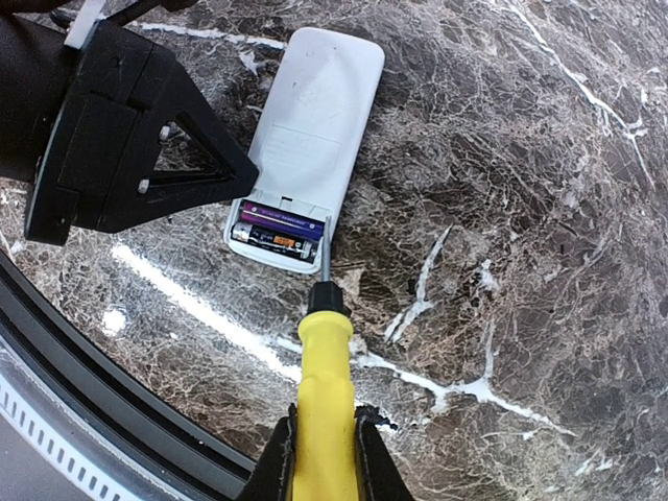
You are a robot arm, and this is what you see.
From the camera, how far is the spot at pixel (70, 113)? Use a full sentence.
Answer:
In this image, the depth of the spot at pixel (70, 113) is roughly 7.1 centimetres.
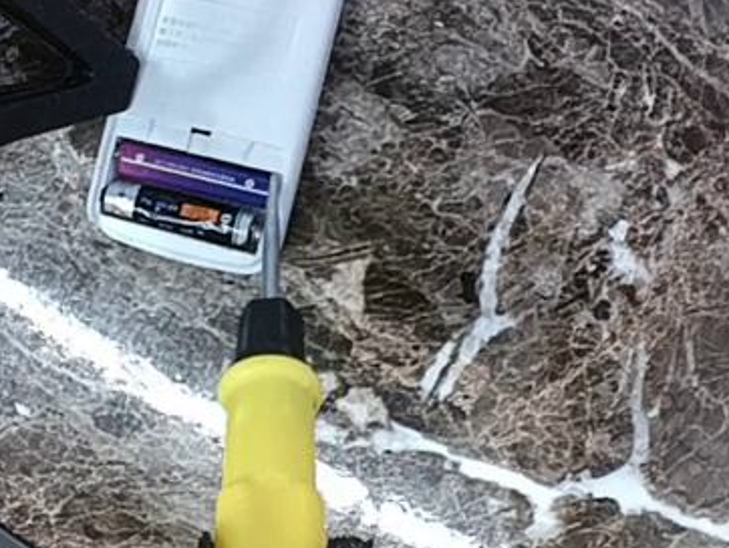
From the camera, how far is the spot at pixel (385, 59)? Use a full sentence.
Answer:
In this image, the depth of the spot at pixel (385, 59) is roughly 18.6 centimetres.
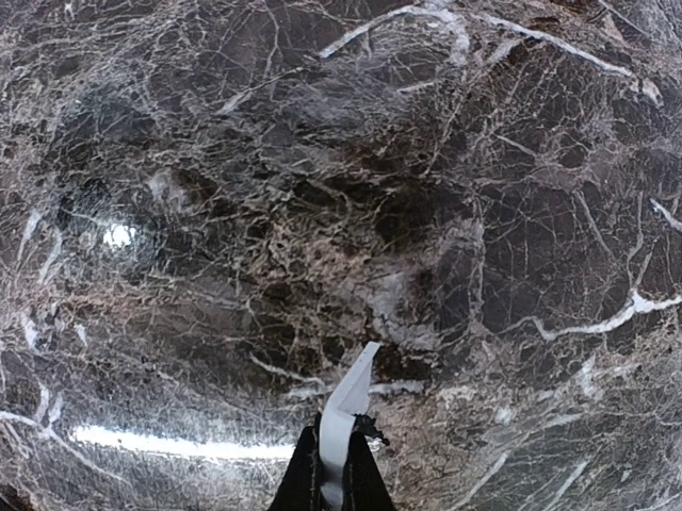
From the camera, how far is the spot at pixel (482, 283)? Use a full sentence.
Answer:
In this image, the depth of the spot at pixel (482, 283) is roughly 11.9 centimetres.
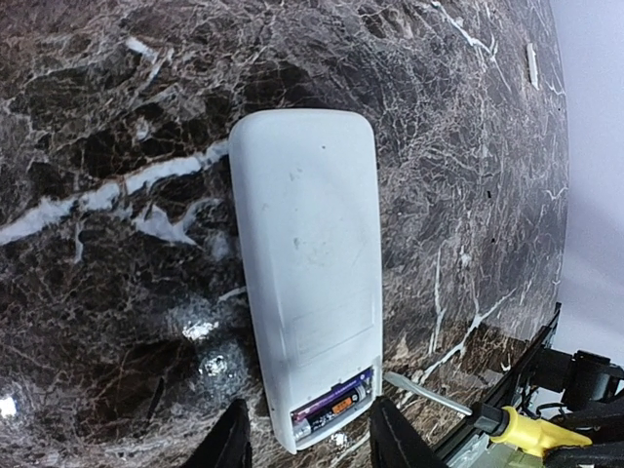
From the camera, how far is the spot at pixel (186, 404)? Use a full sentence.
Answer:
In this image, the depth of the spot at pixel (186, 404) is roughly 10.4 centimetres.
